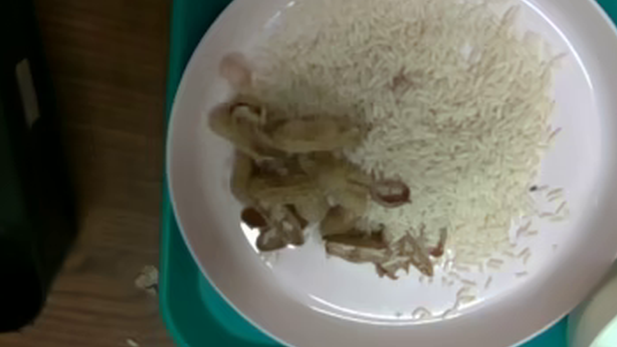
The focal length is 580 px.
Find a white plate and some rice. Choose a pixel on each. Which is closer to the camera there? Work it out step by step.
White plate: pixel (358, 319), depth ≈ 26.7 cm
Rice: pixel (400, 53), depth ≈ 21.0 cm
Comparison: 21.0 < 26.7
Closer: rice
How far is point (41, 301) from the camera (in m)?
0.219
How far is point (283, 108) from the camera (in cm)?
21.8
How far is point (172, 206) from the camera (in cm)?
23.1
